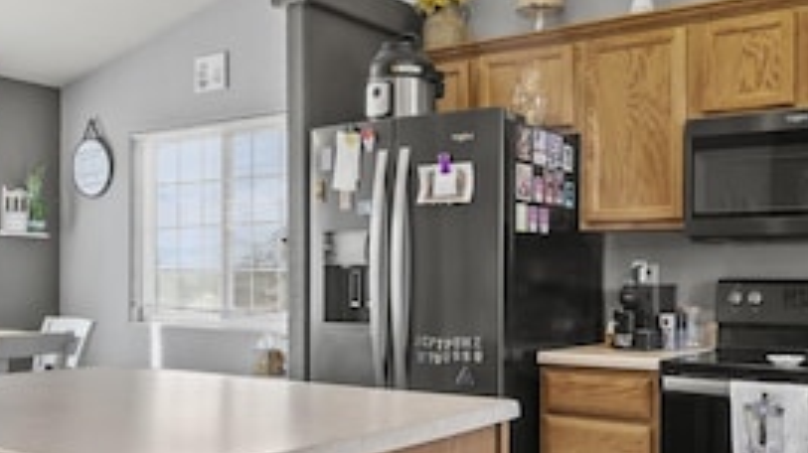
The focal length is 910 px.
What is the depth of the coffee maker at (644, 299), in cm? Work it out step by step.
Opposite edges: (643, 260), (643, 349)
Physical size ~ 35.0 cm
Apparent size = 349 - 260 = 89 px
Depth = focal length * physical size / apparent size = 910 * 35.0 / 89 = 357.9 cm
